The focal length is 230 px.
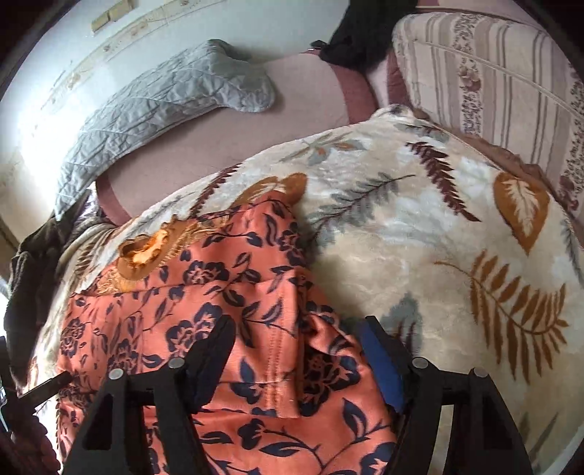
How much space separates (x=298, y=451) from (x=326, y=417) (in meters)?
0.032

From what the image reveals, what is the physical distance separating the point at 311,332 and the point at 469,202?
262 mm

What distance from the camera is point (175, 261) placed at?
0.860 ft

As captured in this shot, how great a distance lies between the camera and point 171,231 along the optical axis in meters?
0.307

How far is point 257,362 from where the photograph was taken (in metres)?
0.158

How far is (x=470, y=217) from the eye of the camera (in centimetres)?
21.3

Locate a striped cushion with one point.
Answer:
(493, 72)

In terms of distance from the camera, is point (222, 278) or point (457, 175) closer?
point (222, 278)

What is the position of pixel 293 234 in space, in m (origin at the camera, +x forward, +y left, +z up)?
(0.242, 0.003, 0.026)

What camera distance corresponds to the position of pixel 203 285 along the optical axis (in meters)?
0.214

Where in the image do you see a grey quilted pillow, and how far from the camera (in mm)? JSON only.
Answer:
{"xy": [161, 101], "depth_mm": 304}

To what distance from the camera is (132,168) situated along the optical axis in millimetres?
405

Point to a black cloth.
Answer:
(361, 33)

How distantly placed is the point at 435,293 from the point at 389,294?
41 mm

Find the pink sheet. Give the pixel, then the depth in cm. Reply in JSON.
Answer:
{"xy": [256, 135], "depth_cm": 44.7}

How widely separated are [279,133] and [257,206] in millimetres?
289

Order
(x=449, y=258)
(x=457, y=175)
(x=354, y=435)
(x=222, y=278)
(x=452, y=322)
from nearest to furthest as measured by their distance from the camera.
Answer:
(x=354, y=435)
(x=452, y=322)
(x=449, y=258)
(x=222, y=278)
(x=457, y=175)

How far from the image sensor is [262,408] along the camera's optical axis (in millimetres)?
128

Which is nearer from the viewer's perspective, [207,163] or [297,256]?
[297,256]

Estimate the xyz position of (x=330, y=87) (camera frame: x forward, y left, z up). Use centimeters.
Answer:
(41.9, -8.2, 40.7)

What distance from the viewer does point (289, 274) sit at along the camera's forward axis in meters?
0.190
